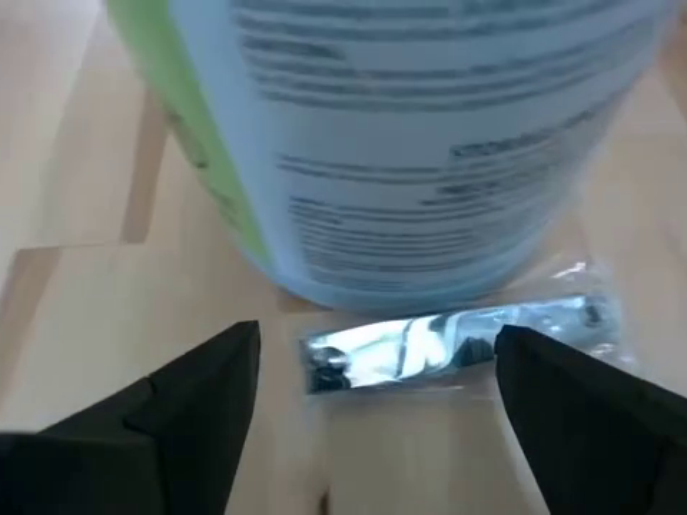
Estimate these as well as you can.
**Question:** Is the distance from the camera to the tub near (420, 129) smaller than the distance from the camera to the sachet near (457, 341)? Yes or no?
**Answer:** yes

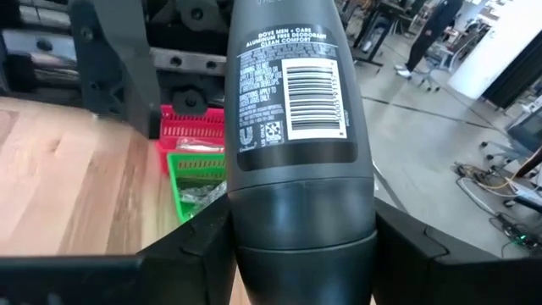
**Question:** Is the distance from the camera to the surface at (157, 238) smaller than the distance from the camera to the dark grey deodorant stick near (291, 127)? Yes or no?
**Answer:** no

